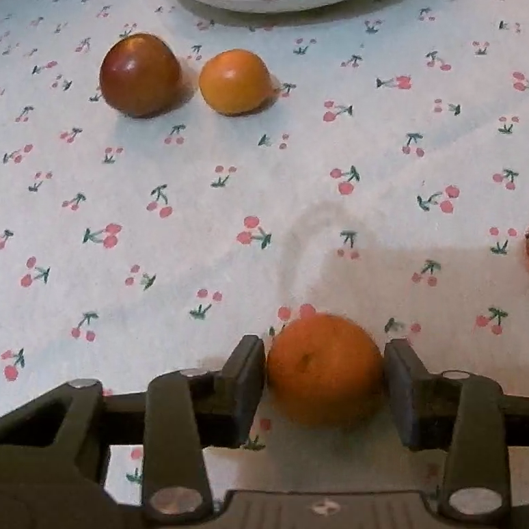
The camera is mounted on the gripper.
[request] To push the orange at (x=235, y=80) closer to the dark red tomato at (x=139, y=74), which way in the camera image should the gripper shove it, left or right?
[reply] left
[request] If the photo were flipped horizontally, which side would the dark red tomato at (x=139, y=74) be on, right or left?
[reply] right
